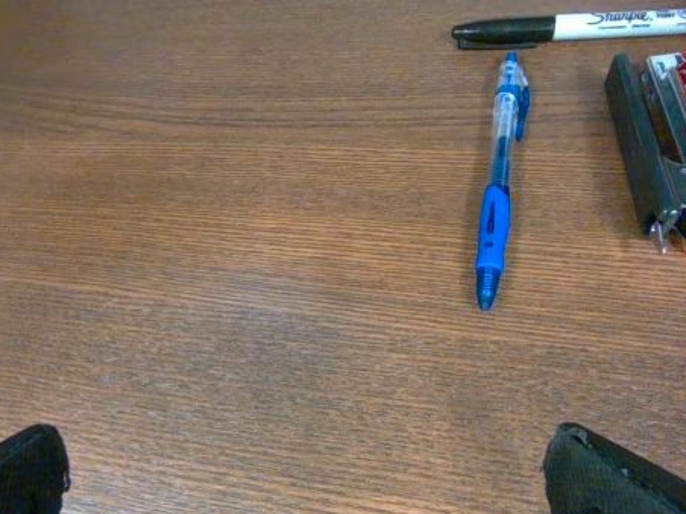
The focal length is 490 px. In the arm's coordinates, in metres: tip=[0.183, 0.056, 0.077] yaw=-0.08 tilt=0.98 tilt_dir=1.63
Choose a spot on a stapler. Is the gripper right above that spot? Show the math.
Stapler: at (670, 99)
Where the gripper would land: (359, 495)
Offset right in the image ~ 0.138 m
Offset up in the image ~ 0.150 m
Image right, in the arm's axes = (cos(yaw), sin(yaw)) = (cos(-0.08), sin(-0.08)) = (0.997, -0.080)
Image up, in the arm's axes = (-sin(yaw), cos(yaw)) = (0.080, 0.997)
Move = offset right * image right + offset up * image up = 0.138 * (0.997, -0.080) + 0.150 * (0.080, 0.997) = (0.150, 0.139) m
Target = tip + move = (0.183, 0.056) + (0.150, 0.139) = (0.333, 0.195) m
Length of the move = sqrt(0.150**2 + 0.139**2) = 0.205 m
Lined up (within 0.02 m)? 0.205 >= 0.02, so no
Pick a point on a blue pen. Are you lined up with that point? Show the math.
Blue pen: at (512, 103)
Where the gripper would land: (359, 495)
Offset right in the image ~ 0.080 m
Offset up in the image ~ 0.168 m
Image right, in the arm's axes = (cos(yaw), sin(yaw)) = (cos(-0.08), sin(-0.08)) = (0.997, -0.080)
Image up, in the arm's axes = (-sin(yaw), cos(yaw)) = (0.080, 0.997)
Move = offset right * image right + offset up * image up = 0.080 * (0.997, -0.080) + 0.168 * (0.080, 0.997) = (0.093, 0.161) m
Target = tip + move = (0.183, 0.056) + (0.093, 0.161) = (0.276, 0.217) m
Length of the move = sqrt(0.093**2 + 0.161**2) = 0.186 m
Lined up (within 0.02 m)? 0.186 >= 0.02, so no
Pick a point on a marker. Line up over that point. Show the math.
Marker: at (501, 32)
Where the gripper would land: (359, 495)
Offset right in the image ~ 0.084 m
Offset up in the image ~ 0.220 m
Image right, in the arm's axes = (cos(yaw), sin(yaw)) = (cos(-0.08), sin(-0.08)) = (0.997, -0.080)
Image up, in the arm's axes = (-sin(yaw), cos(yaw)) = (0.080, 0.997)
Move = offset right * image right + offset up * image up = 0.084 * (0.997, -0.080) + 0.220 * (0.080, 0.997) = (0.101, 0.213) m
Target = tip + move = (0.183, 0.056) + (0.101, 0.213) = (0.284, 0.269) m
Length of the move = sqrt(0.101**2 + 0.213**2) = 0.236 m
Lined up before moving (within 0.02 m)? 0.236 >= 0.02, so no
